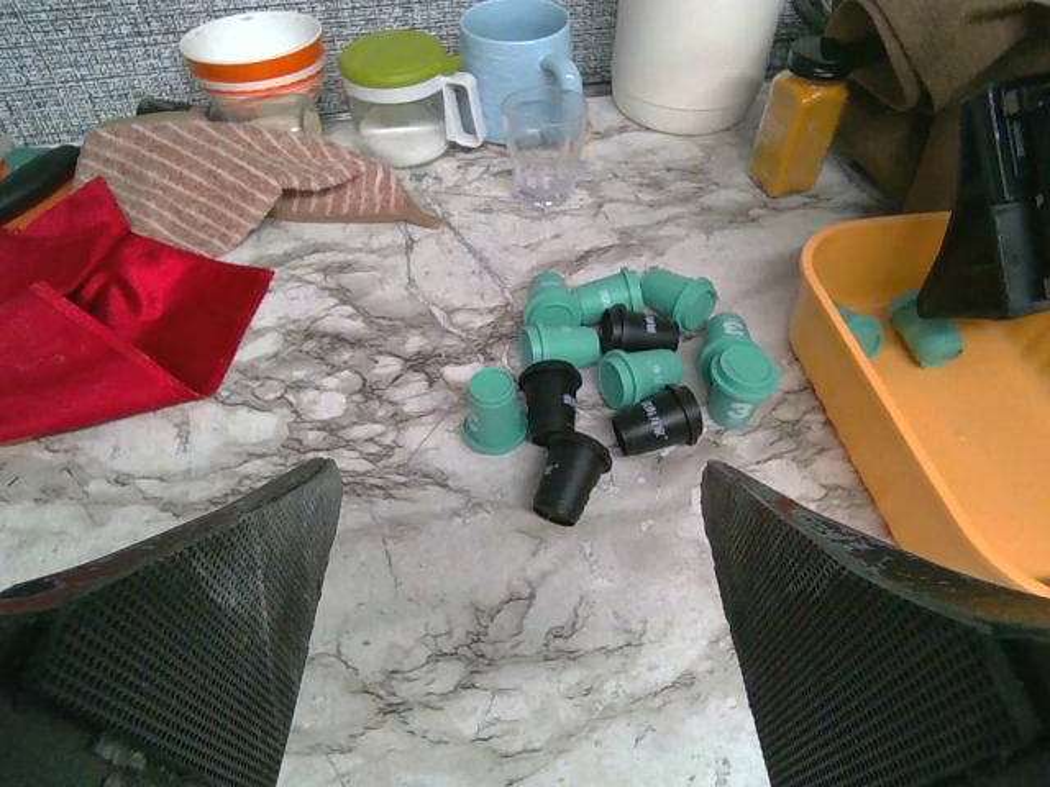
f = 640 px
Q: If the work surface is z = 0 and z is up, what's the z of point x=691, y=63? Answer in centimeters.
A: 6.2cm.
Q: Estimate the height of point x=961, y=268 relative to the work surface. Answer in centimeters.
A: 8.7cm.
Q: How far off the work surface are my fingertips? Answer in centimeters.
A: 17.5cm.
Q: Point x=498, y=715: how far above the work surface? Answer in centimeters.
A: 0.0cm.
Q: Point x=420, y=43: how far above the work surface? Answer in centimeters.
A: 8.2cm.
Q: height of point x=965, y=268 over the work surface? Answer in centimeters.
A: 8.9cm.
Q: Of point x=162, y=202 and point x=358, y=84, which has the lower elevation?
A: Point x=162, y=202.
